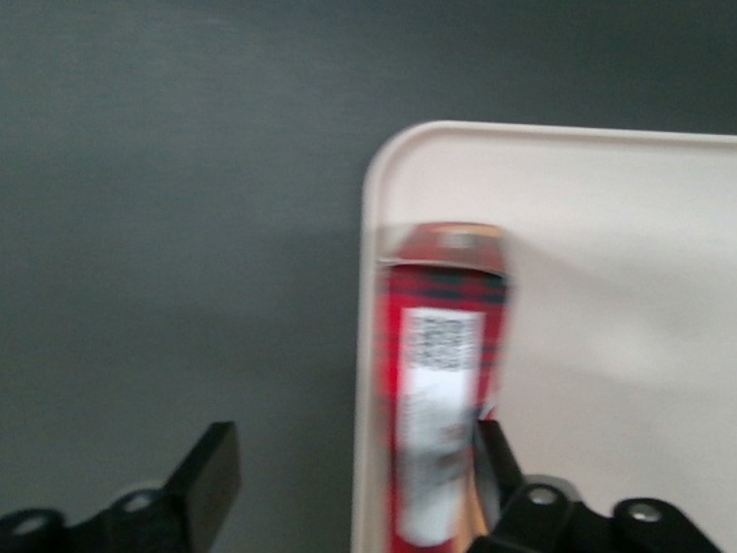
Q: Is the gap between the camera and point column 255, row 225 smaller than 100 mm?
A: No
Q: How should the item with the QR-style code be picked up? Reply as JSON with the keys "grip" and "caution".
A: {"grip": "Hold it gently by its two long sides", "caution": "Avoid squeezing hard, as the packaging could crush"}
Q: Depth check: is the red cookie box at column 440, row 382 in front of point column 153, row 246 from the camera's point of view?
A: Yes
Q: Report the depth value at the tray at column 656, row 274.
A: 241 mm
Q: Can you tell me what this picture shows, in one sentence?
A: A slightly blurry view from above shows two black gripper fingers near a red plaid box with a white label, which sits in a pale tray on a dark grey surface.
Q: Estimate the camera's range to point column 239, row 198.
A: 256 mm
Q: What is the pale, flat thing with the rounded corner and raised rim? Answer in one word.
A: Tray
